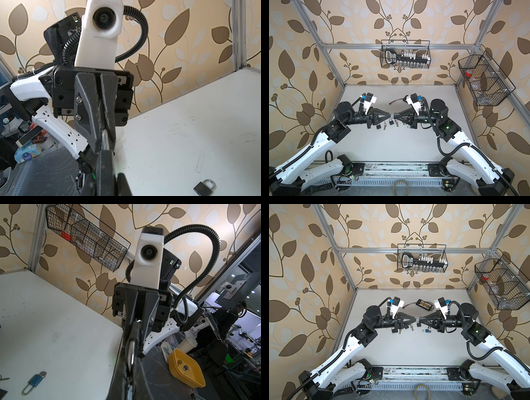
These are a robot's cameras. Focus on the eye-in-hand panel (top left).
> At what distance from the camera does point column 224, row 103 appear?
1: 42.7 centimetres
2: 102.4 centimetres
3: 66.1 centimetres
3
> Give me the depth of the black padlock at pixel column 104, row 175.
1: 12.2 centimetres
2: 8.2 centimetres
2
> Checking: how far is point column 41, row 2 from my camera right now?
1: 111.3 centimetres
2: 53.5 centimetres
2
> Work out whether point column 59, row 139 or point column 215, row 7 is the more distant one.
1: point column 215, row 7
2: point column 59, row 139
1
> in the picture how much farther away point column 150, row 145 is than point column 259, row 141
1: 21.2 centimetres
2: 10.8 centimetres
2
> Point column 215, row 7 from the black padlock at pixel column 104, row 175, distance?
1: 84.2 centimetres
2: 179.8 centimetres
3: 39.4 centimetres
1
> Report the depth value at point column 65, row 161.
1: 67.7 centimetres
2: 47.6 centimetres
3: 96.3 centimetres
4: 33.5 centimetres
1
